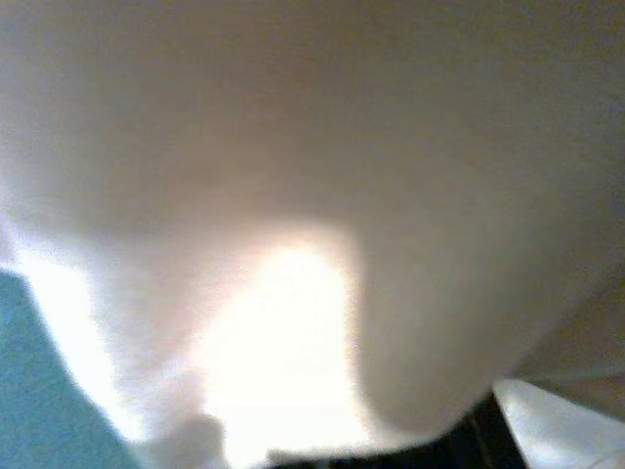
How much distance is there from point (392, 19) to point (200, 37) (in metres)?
0.044

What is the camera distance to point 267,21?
87mm

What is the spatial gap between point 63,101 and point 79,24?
0.79 inches

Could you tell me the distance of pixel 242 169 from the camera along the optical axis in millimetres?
92

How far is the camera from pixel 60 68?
0.327 feet

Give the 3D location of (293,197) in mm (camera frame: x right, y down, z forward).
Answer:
(-4, -8, 85)

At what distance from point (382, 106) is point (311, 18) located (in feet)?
0.077

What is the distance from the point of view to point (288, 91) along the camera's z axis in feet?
0.286

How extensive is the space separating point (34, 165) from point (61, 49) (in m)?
0.029

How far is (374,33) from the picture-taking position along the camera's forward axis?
0.258 ft

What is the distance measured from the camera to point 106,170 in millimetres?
112

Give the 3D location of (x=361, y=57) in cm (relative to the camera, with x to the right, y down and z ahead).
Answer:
(1.0, -3.6, 8.0)

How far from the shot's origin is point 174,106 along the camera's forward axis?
111mm

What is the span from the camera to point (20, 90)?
9.6cm

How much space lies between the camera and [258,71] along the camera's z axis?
0.090 meters

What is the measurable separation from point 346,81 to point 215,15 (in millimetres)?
35

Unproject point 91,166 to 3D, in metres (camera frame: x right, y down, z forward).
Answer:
(-0.063, -0.019, 0.113)
